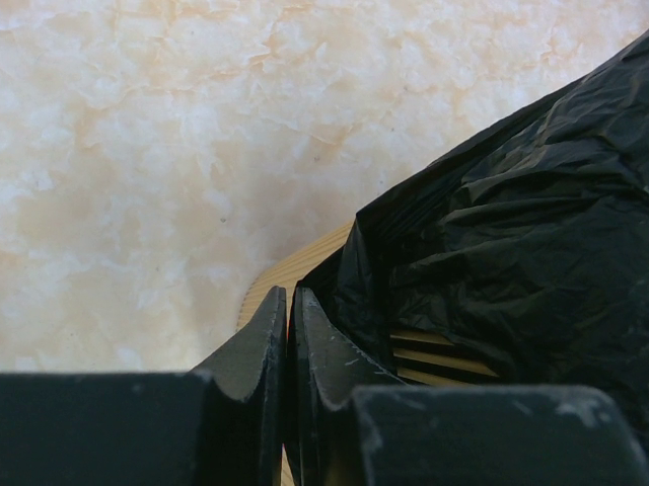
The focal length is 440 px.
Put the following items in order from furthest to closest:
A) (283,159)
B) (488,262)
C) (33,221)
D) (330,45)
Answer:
(330,45) → (283,159) → (33,221) → (488,262)

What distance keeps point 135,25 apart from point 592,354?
370 mm

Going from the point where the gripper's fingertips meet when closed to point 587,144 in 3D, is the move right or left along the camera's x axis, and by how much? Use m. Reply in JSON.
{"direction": "right", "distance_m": 0.075}

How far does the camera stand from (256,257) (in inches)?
13.95

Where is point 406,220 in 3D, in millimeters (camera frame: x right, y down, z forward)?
(24, -7, 135)

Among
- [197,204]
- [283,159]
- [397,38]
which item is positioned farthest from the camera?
[397,38]

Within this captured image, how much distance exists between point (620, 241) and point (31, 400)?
0.11m

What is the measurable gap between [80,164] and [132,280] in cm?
9.3

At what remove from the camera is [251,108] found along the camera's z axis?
1.203 ft

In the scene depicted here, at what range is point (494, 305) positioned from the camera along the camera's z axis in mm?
110

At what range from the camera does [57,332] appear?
289 mm

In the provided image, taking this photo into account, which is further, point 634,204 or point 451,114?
point 451,114

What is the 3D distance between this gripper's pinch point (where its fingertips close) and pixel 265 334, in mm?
48

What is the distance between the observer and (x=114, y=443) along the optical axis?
0.115 ft

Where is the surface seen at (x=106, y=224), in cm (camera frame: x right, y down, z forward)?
(-16.0, -1.4, 31.0)

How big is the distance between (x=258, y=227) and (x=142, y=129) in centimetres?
11.8

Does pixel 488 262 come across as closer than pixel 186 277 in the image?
Yes

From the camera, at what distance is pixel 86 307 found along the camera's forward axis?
0.30 m

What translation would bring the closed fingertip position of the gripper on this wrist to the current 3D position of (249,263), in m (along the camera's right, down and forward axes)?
(-0.049, -0.003, 0.203)

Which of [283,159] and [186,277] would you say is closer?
[186,277]

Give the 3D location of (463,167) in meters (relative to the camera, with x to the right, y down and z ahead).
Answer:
(0.041, -0.022, 0.132)

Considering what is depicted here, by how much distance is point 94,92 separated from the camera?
31.6 cm

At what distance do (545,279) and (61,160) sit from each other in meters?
0.32

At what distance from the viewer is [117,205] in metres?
0.31

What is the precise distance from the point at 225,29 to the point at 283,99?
75 millimetres

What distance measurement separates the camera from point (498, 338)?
10.8 cm

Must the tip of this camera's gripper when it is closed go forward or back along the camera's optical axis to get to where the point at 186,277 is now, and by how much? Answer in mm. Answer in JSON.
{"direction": "forward", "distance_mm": 180}
